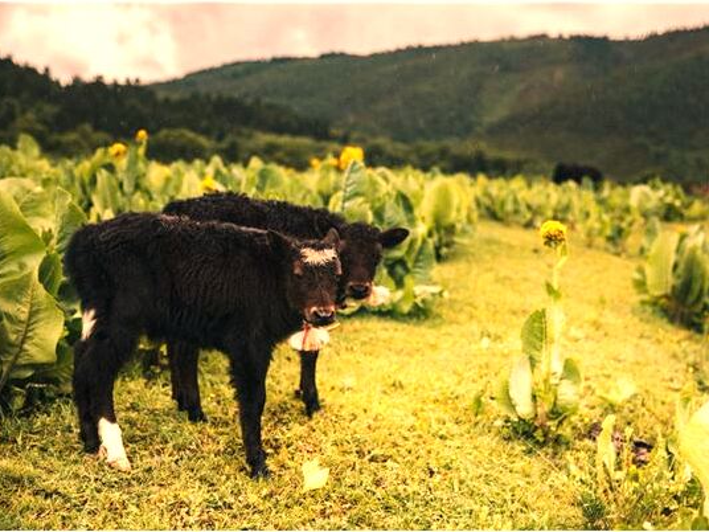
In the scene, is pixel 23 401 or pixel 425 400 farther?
pixel 425 400

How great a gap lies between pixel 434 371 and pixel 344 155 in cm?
422

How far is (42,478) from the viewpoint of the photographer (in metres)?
3.64

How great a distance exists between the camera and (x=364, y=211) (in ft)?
23.6

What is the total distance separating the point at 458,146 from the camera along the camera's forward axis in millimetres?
47737

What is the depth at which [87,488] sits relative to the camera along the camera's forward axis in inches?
143

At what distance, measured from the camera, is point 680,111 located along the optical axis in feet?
173

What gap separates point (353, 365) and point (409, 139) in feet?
170

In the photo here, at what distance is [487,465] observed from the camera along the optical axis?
4.19m

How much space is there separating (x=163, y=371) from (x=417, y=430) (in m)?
1.79

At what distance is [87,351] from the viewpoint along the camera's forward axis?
3.89 m

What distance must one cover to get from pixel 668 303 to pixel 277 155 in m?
19.2

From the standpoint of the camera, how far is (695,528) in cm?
254

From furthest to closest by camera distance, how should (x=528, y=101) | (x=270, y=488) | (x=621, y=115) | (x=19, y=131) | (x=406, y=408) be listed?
(x=528, y=101)
(x=621, y=115)
(x=19, y=131)
(x=406, y=408)
(x=270, y=488)

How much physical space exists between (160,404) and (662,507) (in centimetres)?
285

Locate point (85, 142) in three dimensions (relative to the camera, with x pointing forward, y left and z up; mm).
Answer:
(19561, 6891, 3167)

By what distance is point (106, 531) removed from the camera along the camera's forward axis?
330 cm

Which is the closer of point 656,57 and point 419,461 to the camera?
point 419,461

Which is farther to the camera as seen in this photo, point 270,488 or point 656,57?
point 656,57

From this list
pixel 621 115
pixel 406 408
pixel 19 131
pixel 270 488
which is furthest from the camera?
pixel 621 115

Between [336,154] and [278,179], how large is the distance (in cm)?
2099

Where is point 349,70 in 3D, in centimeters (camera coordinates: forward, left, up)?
(7814, 47, 2008)

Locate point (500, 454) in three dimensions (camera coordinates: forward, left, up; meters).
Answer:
(4.33, -0.84, -1.08)
